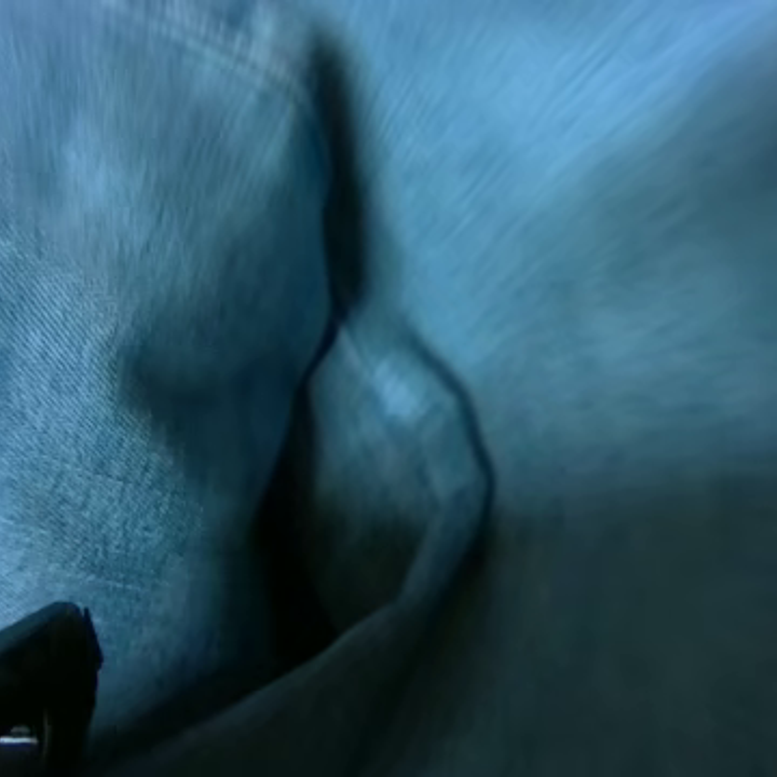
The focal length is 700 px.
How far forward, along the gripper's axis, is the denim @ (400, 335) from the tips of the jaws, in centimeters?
The denim @ (400, 335): 7.7 cm.
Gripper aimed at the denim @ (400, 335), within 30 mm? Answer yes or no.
yes
